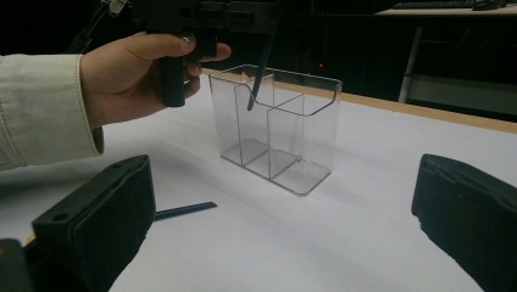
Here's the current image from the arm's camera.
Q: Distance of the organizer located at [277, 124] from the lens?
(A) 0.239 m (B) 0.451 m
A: (A)
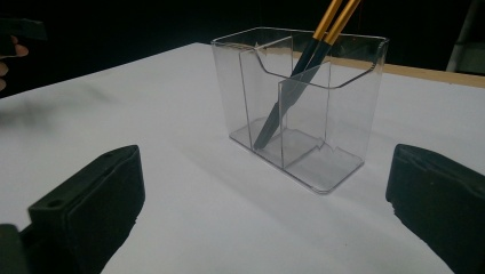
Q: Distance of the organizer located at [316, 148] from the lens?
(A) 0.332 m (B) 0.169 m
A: (B)
